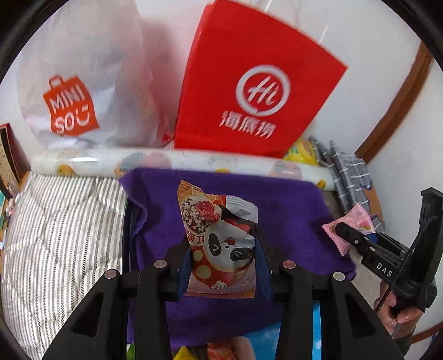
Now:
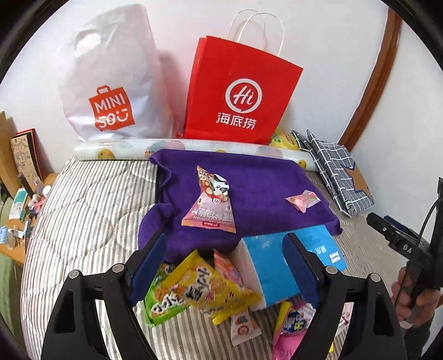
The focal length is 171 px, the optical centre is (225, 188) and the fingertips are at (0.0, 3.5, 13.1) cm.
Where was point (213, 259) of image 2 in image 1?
[206, 352]
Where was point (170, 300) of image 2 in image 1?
out of view
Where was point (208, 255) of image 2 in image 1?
[202, 347]
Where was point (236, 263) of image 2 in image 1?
[238, 351]
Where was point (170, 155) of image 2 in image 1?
[148, 178]
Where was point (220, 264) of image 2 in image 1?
[215, 358]
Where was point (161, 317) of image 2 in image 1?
out of view
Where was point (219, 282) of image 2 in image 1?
out of view
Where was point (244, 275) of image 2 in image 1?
out of view
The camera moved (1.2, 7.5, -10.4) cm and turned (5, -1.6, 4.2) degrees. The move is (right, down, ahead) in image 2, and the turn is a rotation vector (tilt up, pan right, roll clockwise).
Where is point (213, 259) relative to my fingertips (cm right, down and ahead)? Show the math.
Same point in image 1: (206, 352)
Lens distortion: too large to triangulate
Depth by eye ≈ 20.5 cm
Right of the camera ≈ -1.5 cm
Down from the camera ≈ 9.0 cm
Offset = (right, down, depth) - fingertips = (-1.5, 9.0, 20.5) - (0.0, 3.5, 13.1) = (-1.5, 5.5, 7.4) cm
Between the fingers? no
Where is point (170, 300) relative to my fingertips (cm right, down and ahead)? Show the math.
Same point in image 1: out of view, so can't triangulate
Depth by eye ≈ 14.1 cm
Right of the camera ≈ -5.6 cm
Down from the camera ≈ 11.4 cm
Offset = (right, down, depth) - fingertips = (-5.6, 11.4, 14.1) - (0.0, 3.5, 13.1) = (-5.6, 7.9, 1.0) cm
Between the fingers? no
